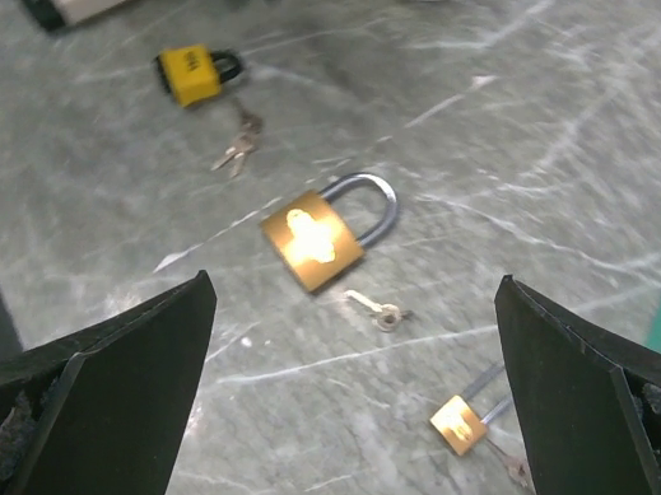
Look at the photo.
Input: So how far away from us is the key at column 375, row 309 in this picture? Reply in plain English.
Output: Roughly 0.368 meters from the viewpoint.
Input: The surface at column 529, row 384 and the small padlock at column 461, row 423: which one is nearer to the camera? Reply in plain English.
Output: The surface at column 529, row 384 is in front.
Input: From where the camera sits, does the surface at column 135, row 433 lie nearer than the surface at column 259, row 393? True or false?
Output: True
Input: Do you think the surface at column 89, row 374 or the surface at column 41, row 243 is closer to the camera? Reply in plain English.
Output: The nearer one is the surface at column 89, row 374.
Input: The surface at column 87, row 463 is how far from the camera? Reply in plain English.
Output: Somewhere near 0.091 meters.
Input: Distance, the key at column 375, row 309 to the surface at column 41, row 243? Reply in plain English.
Output: My estimate is 0.260 meters.
Input: How far away does the surface at column 369, row 57 sit from the point where this was shot? Reply in plain English.
Output: I'd estimate 0.443 meters.
